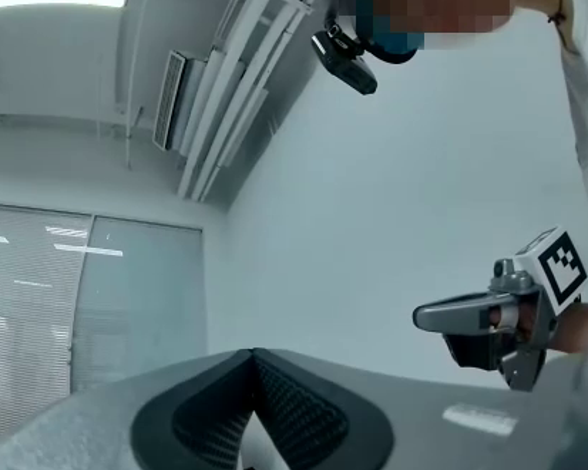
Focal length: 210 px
Operator: Out of pixel (426, 368) and pixel (91, 110), which is closer in?
Robot: pixel (426, 368)
Operator: What is the depth separation between pixel (409, 312) and pixel (116, 255), the farther of the two? Roughly is fine.
Robot: 70cm
Operator: What's the camera's distance to pixel (315, 295)? Roughly is fine.
Robot: 112cm
Operator: What distance is pixel (338, 96) from the camera at? Roughly is fine.
Robot: 120cm
Operator: At what distance from the camera does pixel (321, 218) appear? Roughly is fine.
Robot: 118cm
